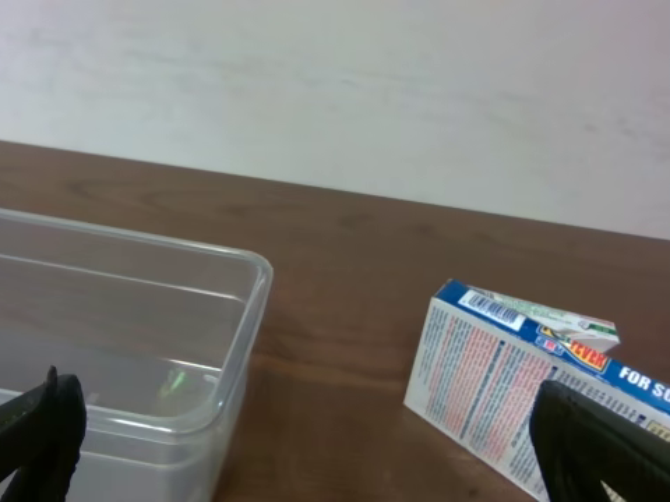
Q: Do I correct left or right to get aligned with the blue patch packet?
A: Right
Q: Please tell me the depth of the blue patch packet as seen from the camera.
A: About 9.7 inches
